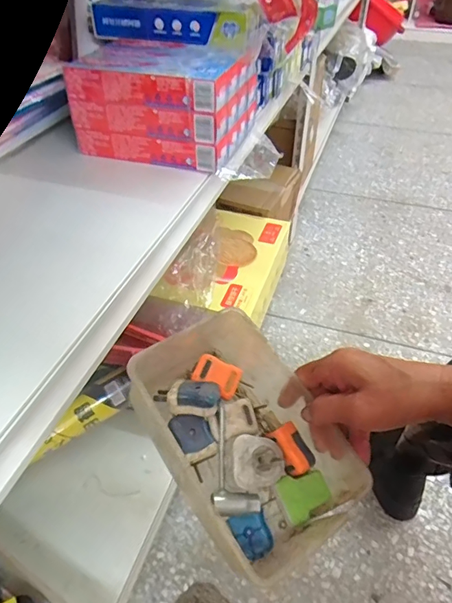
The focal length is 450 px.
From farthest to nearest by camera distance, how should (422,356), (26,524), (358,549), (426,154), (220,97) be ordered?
(426,154) > (422,356) > (358,549) > (26,524) > (220,97)

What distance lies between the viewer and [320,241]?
1566 millimetres

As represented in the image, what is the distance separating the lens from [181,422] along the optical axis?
404mm

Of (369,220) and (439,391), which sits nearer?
(439,391)

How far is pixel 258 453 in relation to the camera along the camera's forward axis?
39.2 cm

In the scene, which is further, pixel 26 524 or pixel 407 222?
pixel 407 222

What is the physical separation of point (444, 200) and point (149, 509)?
1571 mm

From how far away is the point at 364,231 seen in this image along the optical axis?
1.604m

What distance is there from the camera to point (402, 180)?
73.54 inches

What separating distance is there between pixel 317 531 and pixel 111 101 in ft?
1.774

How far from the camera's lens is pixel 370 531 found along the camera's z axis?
837 millimetres

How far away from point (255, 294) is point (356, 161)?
4.487 feet

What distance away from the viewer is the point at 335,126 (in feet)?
7.532

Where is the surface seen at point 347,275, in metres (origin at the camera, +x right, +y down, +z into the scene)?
(0.382, -0.083, 1.408)

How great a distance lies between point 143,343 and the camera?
82.4 centimetres

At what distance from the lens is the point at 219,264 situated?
3.260 feet

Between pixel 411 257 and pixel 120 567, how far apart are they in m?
1.236

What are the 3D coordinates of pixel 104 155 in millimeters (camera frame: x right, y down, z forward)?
(-172, -207, 637)

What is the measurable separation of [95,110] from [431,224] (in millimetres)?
1372

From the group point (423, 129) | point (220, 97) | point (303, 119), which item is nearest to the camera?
point (220, 97)

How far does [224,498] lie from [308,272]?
1092 millimetres

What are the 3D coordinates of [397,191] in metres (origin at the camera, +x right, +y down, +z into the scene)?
(0.689, -0.443, 1.807)

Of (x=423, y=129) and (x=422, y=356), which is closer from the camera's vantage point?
(x=422, y=356)
